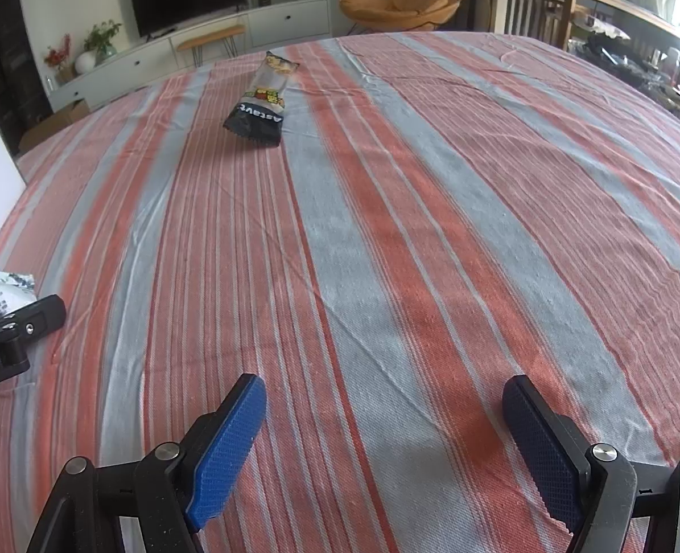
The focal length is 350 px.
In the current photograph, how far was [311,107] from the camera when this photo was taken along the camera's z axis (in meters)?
0.28

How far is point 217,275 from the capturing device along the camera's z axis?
6.50 inches

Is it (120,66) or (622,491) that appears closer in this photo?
(622,491)

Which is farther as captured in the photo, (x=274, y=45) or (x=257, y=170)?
(x=274, y=45)

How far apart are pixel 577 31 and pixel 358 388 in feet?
6.76

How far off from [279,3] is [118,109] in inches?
97.29

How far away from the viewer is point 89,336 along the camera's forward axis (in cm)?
14.9

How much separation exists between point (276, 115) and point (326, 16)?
8.690 feet

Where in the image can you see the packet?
(262, 103)

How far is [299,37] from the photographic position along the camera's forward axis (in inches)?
87.61

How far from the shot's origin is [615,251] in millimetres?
148

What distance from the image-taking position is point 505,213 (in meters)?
0.17

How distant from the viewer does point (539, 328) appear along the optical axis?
12.6cm

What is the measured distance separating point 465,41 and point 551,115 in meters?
0.29

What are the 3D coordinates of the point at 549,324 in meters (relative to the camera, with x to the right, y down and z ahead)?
(0.087, 0.020, 0.127)

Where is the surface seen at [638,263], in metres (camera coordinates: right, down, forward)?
(0.161, -0.008, 0.140)

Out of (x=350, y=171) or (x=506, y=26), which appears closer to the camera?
(x=350, y=171)

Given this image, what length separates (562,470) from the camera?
0.06 metres
